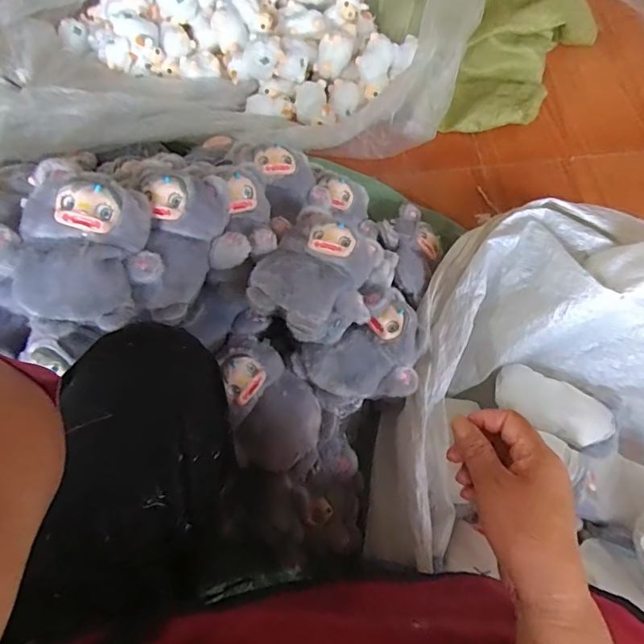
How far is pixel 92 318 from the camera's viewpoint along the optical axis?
1.631 ft

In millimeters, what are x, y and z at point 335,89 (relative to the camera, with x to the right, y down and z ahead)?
(27, -479, 993)

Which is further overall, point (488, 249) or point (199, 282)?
point (488, 249)

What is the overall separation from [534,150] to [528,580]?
91.8 cm

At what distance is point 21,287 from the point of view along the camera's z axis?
1.565ft

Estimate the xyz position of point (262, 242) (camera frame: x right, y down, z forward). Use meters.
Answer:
(-0.076, -0.101, 0.614)

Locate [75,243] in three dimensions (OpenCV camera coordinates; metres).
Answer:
(-0.253, -0.080, 0.493)

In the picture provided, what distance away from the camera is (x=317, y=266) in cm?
59.8

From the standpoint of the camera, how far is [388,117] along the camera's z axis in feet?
3.106

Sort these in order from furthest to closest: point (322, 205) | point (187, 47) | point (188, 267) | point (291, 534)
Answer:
point (187, 47)
point (322, 205)
point (291, 534)
point (188, 267)

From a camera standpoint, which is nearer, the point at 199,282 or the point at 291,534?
the point at 199,282

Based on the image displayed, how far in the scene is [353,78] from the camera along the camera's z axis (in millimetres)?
990

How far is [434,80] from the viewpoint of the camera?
91.1 centimetres

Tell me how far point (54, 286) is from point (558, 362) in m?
0.711

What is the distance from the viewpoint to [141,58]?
3.133 feet

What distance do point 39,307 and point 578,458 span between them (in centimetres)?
67.8

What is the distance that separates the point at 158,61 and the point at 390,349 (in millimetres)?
770

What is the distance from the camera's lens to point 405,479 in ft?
2.125

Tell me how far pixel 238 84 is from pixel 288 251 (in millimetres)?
549

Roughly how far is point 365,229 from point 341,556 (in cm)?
49.6

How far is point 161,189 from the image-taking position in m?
0.551

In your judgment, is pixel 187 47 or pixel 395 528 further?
pixel 187 47

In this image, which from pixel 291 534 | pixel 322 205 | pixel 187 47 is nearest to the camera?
pixel 291 534
